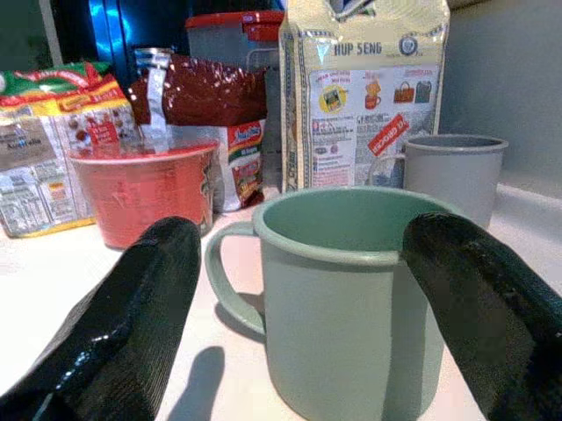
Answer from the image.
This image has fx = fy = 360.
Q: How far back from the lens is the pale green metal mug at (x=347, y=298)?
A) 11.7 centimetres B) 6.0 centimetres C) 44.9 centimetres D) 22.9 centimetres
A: A)
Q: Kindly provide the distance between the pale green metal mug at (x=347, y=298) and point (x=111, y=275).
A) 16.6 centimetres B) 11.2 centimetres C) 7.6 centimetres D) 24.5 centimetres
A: C)
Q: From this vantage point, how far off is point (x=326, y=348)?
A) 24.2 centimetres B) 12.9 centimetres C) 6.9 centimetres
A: B)
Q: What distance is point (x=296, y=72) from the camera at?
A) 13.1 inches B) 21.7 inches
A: A)
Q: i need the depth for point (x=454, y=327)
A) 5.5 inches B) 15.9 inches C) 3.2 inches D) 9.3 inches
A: C)
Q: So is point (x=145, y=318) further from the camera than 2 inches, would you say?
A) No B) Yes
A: B)
